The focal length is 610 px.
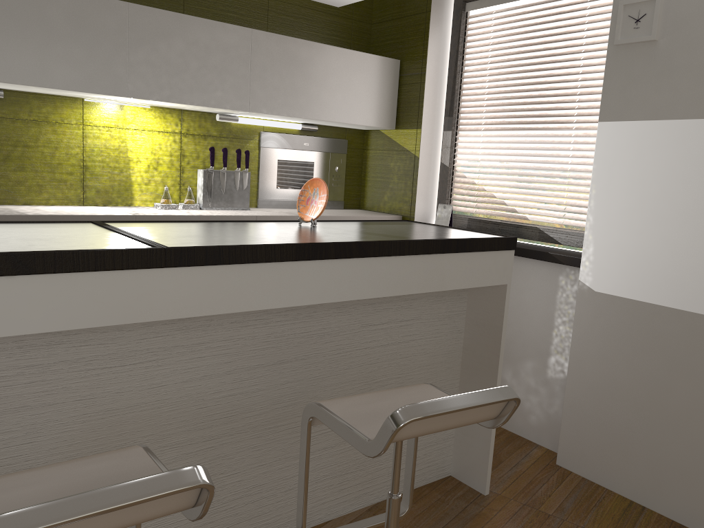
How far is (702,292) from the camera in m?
2.42

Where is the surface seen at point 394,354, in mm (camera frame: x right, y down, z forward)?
(171, 365, 2461)

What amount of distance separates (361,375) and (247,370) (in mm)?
511

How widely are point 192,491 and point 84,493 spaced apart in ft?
0.63

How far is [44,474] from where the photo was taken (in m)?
1.19

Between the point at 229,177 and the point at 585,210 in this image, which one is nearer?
the point at 585,210

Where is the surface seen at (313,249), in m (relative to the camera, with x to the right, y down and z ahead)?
(-0.12, -0.04, 1.88)

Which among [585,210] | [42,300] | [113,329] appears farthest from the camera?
[585,210]

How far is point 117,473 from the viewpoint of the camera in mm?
1215

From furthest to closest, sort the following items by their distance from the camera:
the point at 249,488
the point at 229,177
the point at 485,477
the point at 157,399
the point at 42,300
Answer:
1. the point at 229,177
2. the point at 485,477
3. the point at 249,488
4. the point at 157,399
5. the point at 42,300

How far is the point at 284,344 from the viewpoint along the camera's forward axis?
6.98 feet

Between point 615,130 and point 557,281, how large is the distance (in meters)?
0.79

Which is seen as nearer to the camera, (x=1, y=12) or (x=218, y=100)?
(x=1, y=12)

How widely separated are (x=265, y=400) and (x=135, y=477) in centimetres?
92

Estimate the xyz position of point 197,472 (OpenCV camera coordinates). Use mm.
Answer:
(-261, 353, 1031)

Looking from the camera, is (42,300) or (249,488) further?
(249,488)

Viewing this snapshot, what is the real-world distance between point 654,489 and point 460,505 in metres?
0.84

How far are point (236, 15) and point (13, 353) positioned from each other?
2540mm

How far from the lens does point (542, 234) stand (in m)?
3.30

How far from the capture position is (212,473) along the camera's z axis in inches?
79.9

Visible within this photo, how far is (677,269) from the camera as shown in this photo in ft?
8.17

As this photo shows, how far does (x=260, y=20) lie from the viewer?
3605 mm

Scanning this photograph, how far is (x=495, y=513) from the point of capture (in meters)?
2.52
